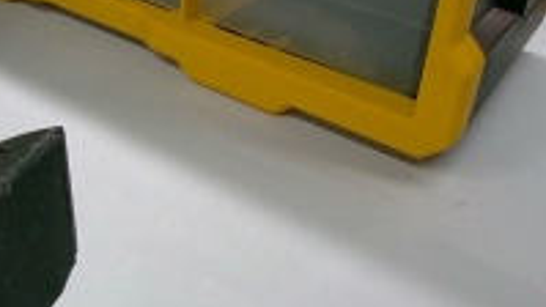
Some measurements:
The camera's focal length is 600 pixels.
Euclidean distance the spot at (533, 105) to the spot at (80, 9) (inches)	9.3
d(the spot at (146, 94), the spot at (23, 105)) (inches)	2.1
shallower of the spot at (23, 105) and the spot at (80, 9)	spot at (23, 105)
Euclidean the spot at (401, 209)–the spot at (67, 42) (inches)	7.7
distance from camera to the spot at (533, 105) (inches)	11.3
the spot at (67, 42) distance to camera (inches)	12.1
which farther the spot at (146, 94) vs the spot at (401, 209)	spot at (146, 94)
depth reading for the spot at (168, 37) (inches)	11.0
